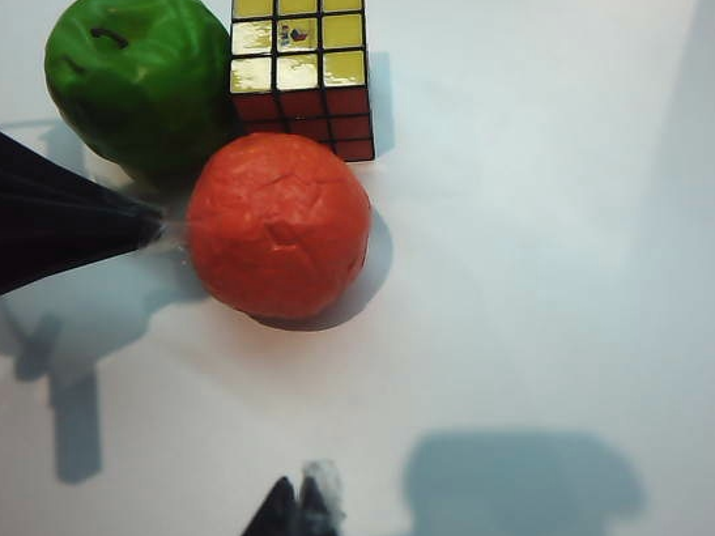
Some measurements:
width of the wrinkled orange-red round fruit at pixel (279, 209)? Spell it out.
seven centimetres
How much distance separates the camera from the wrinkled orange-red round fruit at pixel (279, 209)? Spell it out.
twenty centimetres
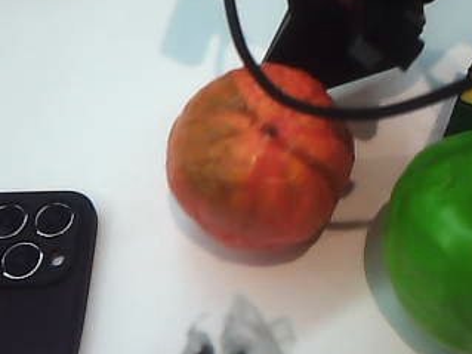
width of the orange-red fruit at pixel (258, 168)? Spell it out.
seven centimetres
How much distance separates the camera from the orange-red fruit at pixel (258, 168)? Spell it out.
twenty-four centimetres
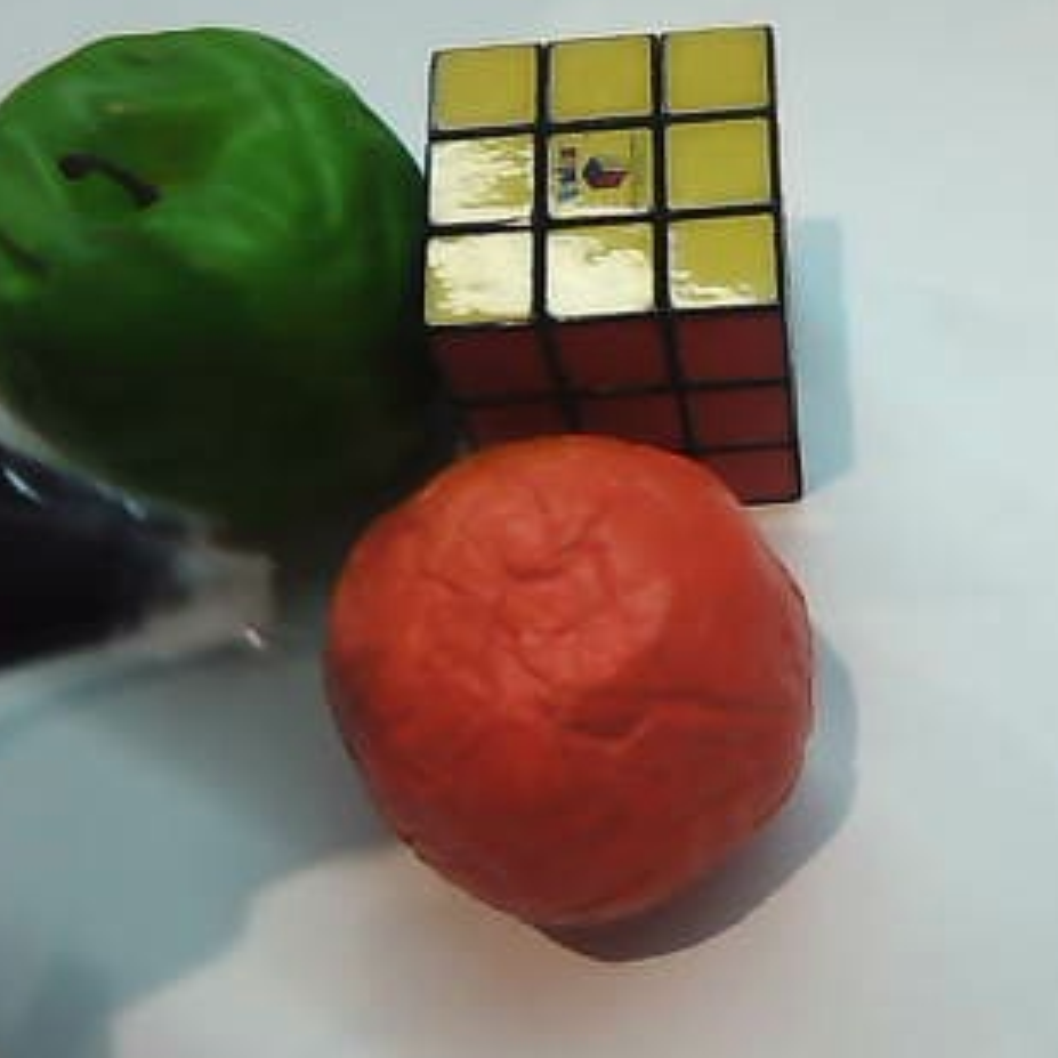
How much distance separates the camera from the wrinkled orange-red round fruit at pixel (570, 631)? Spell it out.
twenty centimetres
